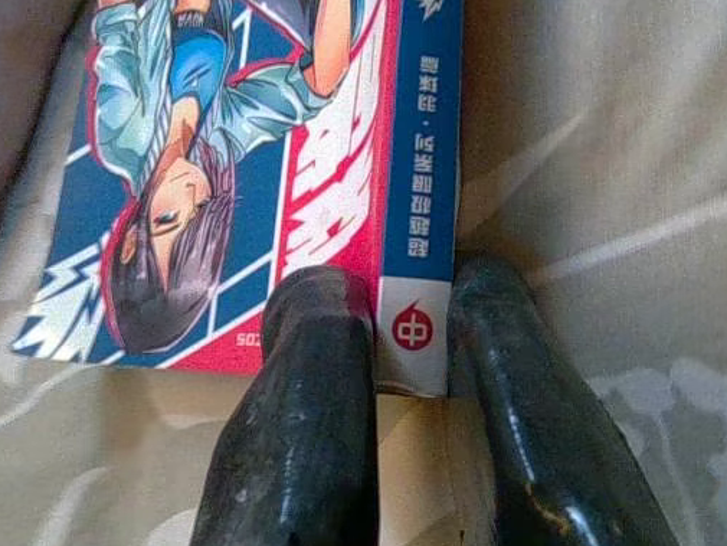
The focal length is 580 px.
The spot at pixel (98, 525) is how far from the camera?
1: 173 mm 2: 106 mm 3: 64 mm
1
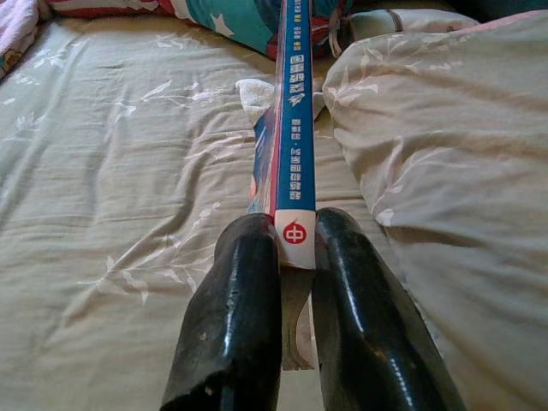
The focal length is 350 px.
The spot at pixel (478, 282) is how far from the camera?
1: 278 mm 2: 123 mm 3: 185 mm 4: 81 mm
1
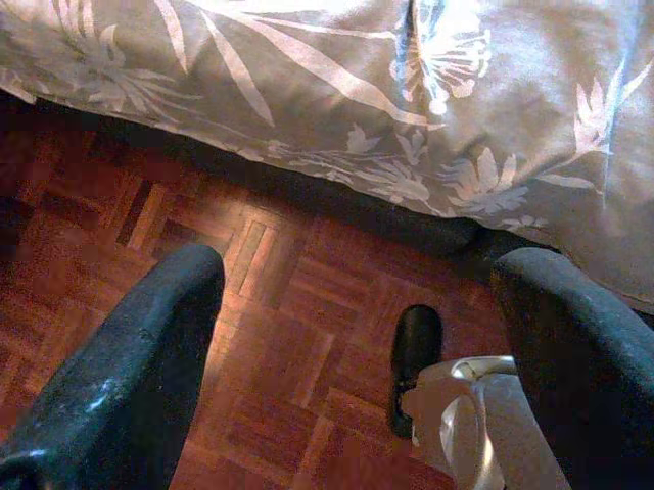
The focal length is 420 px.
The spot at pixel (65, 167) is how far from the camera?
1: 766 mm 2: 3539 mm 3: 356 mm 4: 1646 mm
1
